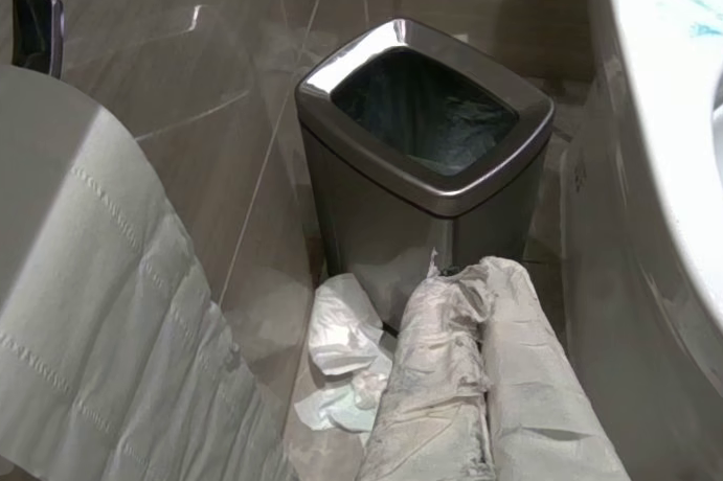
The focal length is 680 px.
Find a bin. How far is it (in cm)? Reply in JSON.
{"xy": [424, 121], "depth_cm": 76.8}
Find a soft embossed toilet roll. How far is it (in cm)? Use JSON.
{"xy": [0, 317], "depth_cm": 16.4}
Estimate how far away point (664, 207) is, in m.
0.433
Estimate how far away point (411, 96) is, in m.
0.750
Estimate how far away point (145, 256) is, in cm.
22.2
